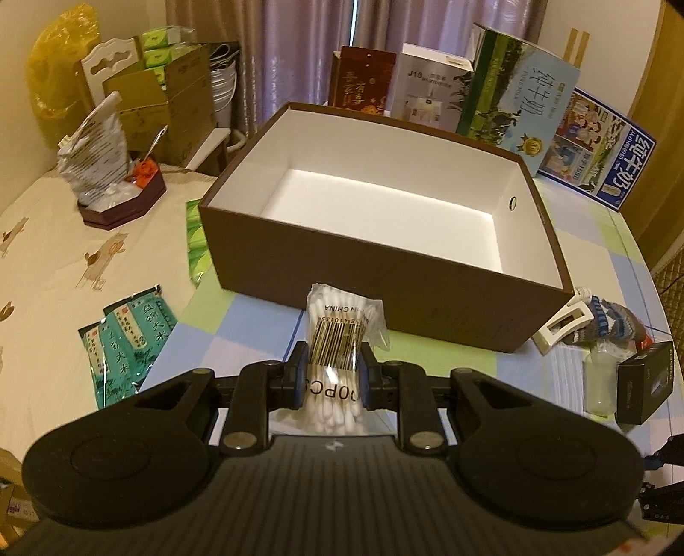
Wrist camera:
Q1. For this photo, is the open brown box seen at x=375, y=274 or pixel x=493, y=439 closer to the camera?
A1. pixel x=493, y=439

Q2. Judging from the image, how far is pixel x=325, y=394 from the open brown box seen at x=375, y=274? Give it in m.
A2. 0.14 meters

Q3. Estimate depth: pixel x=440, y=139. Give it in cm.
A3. 38 centimeters

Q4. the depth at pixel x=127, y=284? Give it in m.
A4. 0.63 meters

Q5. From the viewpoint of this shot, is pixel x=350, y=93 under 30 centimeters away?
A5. no

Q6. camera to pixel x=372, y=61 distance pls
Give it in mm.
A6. 481 millimeters

